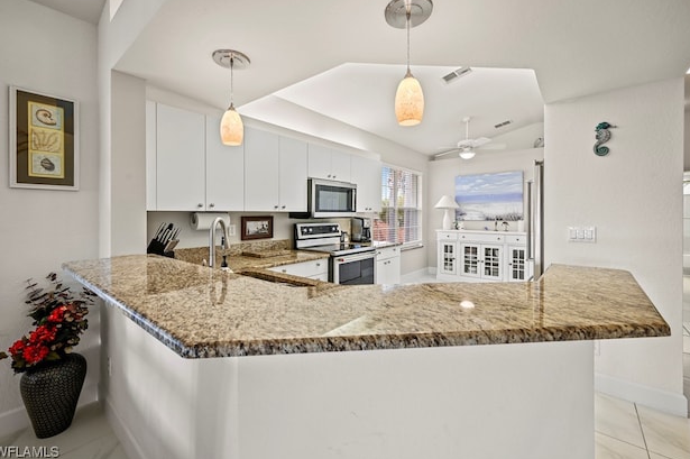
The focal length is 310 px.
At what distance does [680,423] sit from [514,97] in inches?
146

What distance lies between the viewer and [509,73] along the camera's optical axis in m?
3.51

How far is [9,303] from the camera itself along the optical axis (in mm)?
1868

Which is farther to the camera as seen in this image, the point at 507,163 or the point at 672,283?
the point at 507,163

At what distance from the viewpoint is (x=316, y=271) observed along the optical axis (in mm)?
3167

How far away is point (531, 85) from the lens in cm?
386

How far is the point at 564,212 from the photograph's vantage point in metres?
2.50

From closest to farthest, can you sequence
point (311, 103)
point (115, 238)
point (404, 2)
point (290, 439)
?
point (290, 439), point (404, 2), point (115, 238), point (311, 103)

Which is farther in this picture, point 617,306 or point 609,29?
point 609,29

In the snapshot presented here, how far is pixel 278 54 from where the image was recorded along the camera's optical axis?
6.01 feet

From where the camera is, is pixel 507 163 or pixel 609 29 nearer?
pixel 609 29

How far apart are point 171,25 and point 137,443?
2.12 metres

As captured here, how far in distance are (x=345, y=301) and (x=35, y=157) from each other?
223cm

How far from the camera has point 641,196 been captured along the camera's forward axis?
222 centimetres

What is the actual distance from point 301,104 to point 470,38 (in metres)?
2.39

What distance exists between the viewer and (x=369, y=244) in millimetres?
4519

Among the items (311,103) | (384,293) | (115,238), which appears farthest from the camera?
(311,103)

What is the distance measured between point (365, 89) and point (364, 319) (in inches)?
127

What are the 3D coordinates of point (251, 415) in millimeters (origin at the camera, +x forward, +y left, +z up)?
(837, 250, -497)

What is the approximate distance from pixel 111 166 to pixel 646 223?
362 centimetres

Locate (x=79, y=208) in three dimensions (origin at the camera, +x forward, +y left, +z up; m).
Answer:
(2.08, 1.79, 0.14)

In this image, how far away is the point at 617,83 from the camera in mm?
2192

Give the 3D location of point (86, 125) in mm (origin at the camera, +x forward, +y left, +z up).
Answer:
(2093, 1753, 709)
